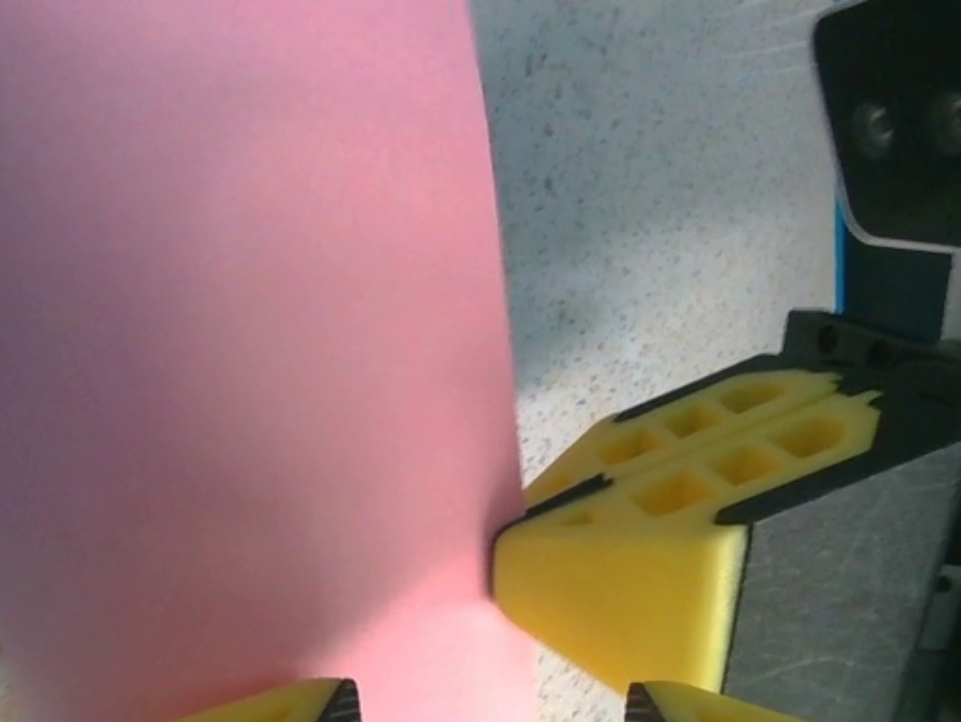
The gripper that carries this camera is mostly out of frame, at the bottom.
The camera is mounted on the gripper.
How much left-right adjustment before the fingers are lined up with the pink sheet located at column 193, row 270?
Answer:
left: 40 mm
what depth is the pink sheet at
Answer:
roughly 97 mm
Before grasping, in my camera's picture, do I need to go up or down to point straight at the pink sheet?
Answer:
up
